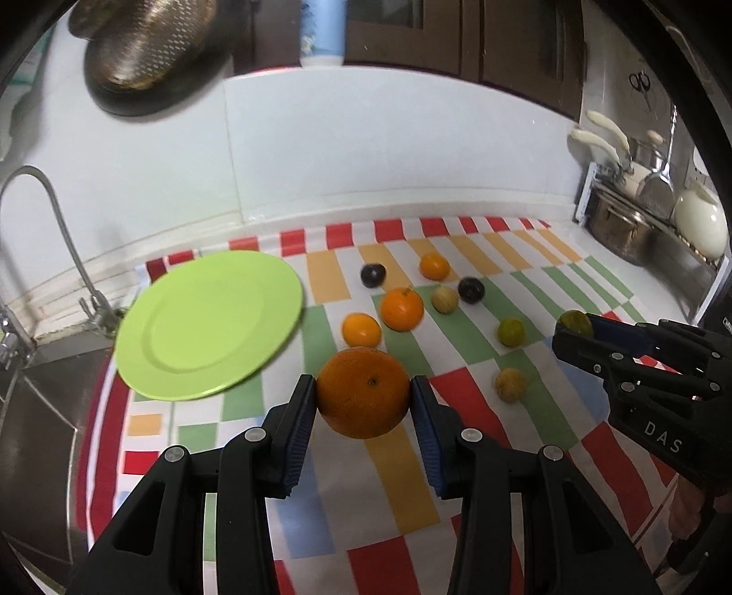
Let me check the distance from the green plate at pixel (206, 320) to the surface at (471, 332). Report lengths in centimeters. Number only.
27.0
Distance from the surface at (340, 312) to the green fruit at pixel (577, 321)? Report lengths in centimeters. Number only.
21.0
From where this photo was taken, how far away is the surface at (201, 383)? Report lengths in centimeters. Number only.
19.3
Please estimate how far the surface at (298, 111) lies from the surface at (440, 277). Report lengths in centimeters. Number only.
26.9
What's the depth to the green fruit at pixel (577, 321)? Report lengths in centimeters. Number only.
14.2
